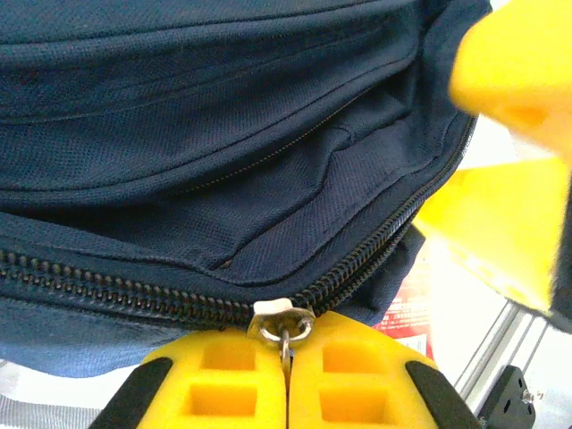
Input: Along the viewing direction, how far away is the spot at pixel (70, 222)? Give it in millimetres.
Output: 88
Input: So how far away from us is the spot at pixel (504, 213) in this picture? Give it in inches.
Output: 5.0
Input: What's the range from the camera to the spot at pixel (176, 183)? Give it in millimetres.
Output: 101
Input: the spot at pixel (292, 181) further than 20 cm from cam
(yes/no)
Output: no
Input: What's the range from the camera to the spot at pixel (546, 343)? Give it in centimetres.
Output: 42.2
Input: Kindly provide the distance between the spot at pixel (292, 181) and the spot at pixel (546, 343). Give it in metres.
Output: 0.471
